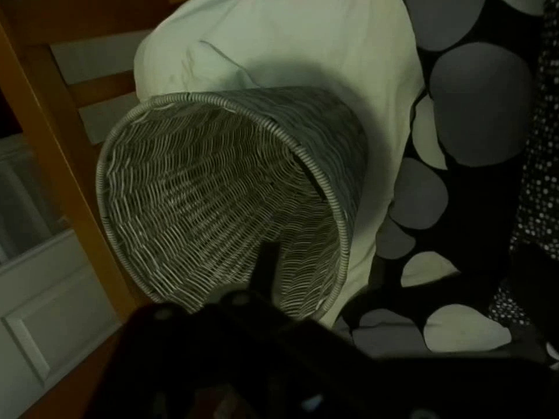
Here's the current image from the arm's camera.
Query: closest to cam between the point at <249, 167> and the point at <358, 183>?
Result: point at <358, 183>
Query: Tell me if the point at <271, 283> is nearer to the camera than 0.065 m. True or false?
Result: False
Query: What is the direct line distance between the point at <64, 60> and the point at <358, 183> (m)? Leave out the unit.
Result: 0.55
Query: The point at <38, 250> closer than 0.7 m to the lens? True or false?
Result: False
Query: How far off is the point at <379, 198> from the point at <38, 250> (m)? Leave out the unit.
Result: 1.48
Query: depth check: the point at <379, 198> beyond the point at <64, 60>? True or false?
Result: False
